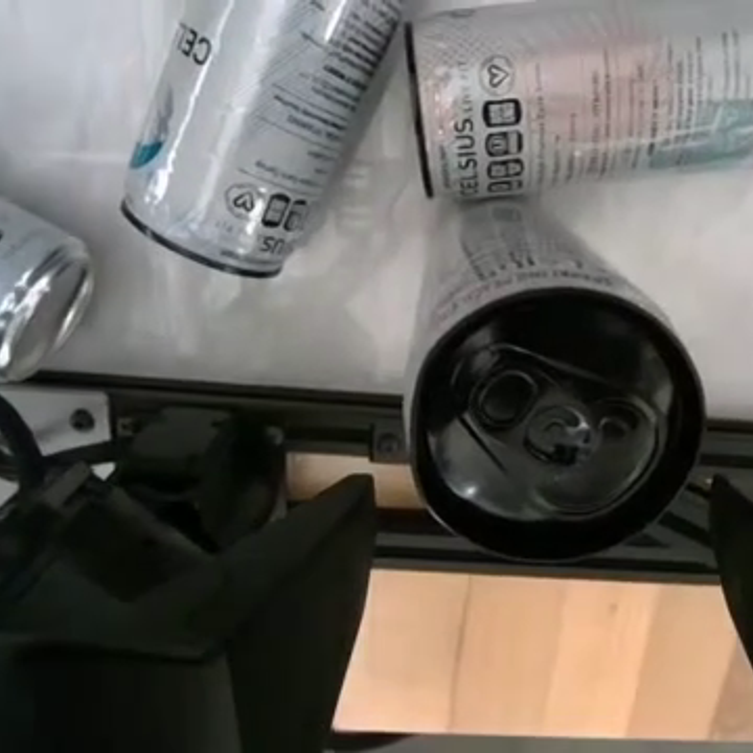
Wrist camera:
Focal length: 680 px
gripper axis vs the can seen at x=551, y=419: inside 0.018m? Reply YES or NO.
YES
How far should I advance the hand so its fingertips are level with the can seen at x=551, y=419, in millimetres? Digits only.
18
